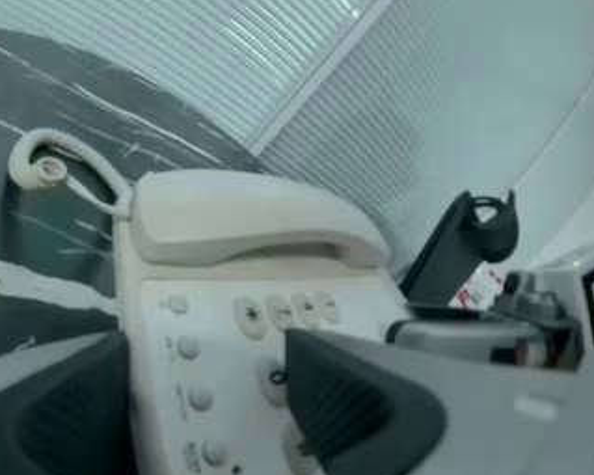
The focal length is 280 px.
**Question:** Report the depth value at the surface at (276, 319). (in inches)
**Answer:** 4.8

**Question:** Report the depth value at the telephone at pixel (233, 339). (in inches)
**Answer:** 4.2

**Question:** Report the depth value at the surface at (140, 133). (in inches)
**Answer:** 12.8

